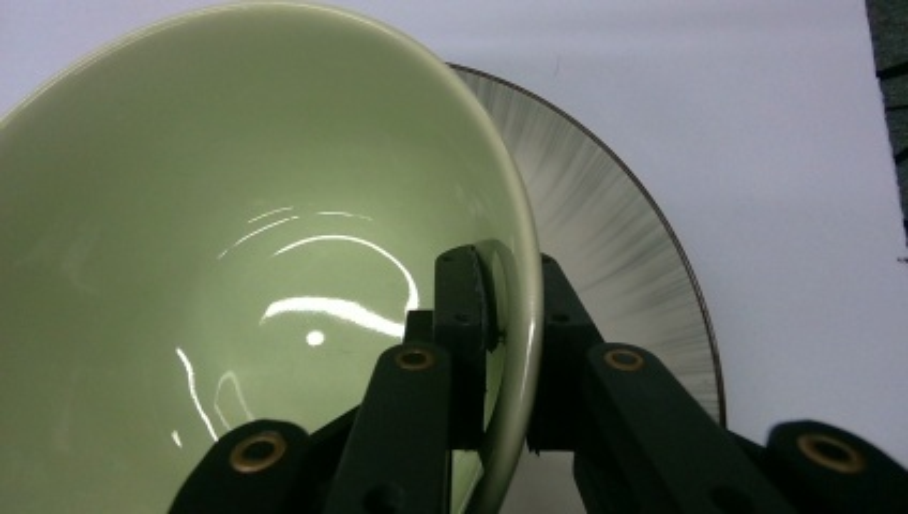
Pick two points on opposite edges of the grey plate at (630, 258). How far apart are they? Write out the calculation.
Actual size: about 9.2 cm
Edges: (493, 77), (720, 399)
Size in pixels = sqrt((720 - 493)^2 + (399 - 77)^2) = 394 px
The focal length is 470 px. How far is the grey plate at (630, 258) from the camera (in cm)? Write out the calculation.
Depth = focal length * actual size / size in pixels = 470 * 9.2 / 394 = 11.0 cm
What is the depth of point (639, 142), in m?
0.139
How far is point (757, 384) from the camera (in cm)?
11.5
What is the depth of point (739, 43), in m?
0.142
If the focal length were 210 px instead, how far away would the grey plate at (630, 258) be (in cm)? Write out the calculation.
Depth = focal length * actual size / size in pixels = 210 * 9.2 / 394 = 4.9 cm
